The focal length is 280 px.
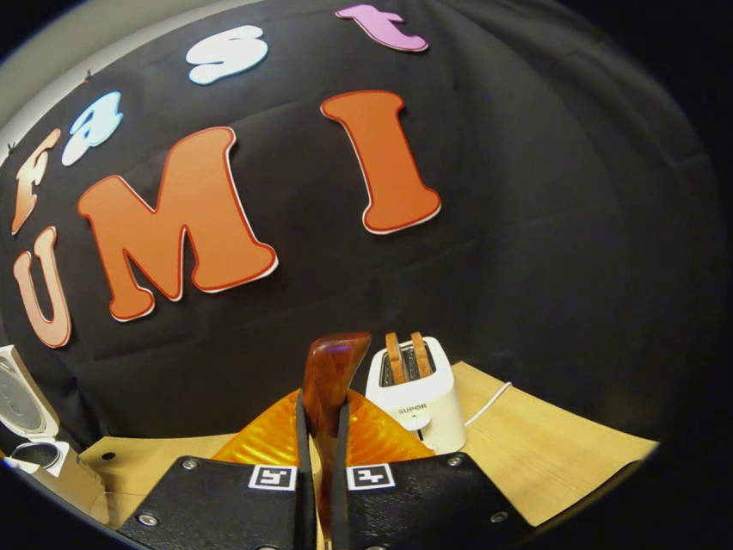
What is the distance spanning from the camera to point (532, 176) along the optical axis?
454mm

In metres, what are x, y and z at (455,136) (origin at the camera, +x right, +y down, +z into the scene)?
(0.194, -0.311, 0.475)

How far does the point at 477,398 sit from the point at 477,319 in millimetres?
189

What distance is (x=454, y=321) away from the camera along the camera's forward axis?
21.08 inches

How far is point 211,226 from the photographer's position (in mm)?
382

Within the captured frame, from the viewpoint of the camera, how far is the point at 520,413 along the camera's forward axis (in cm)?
37.2

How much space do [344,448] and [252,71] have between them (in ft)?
2.149

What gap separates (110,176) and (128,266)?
21.9 centimetres

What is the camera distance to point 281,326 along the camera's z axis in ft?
1.451

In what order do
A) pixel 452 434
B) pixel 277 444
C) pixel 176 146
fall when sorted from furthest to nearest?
pixel 176 146 > pixel 452 434 > pixel 277 444

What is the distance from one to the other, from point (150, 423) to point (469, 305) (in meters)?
0.777

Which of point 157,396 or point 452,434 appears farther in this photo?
point 157,396

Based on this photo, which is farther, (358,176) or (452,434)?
(358,176)

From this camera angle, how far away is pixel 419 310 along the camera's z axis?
506 mm

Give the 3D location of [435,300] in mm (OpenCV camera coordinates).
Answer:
(133, 55, 511)

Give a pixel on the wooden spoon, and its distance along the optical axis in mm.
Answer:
[329, 378], 105 mm

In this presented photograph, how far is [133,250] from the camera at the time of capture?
34.9cm

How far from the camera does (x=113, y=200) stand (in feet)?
1.066
